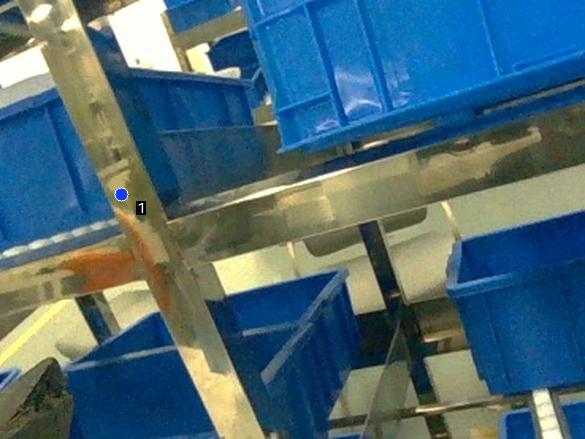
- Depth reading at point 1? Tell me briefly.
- From where the picture was taken, point 1 is about 42.9cm away.
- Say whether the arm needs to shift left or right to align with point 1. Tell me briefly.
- Relative to the end effector, point 1 falls on the left.
